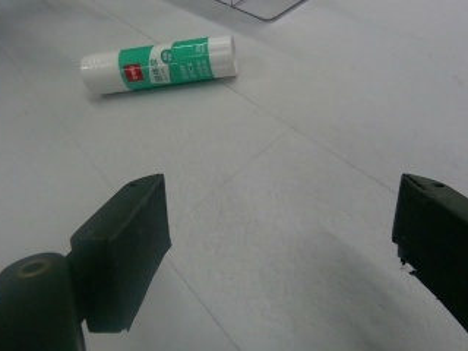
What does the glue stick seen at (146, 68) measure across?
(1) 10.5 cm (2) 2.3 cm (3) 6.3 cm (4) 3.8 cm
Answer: (2) 2.3 cm
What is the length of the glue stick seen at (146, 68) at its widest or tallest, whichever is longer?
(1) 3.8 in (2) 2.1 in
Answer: (1) 3.8 in
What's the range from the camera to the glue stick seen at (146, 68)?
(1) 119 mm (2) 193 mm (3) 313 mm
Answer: (2) 193 mm
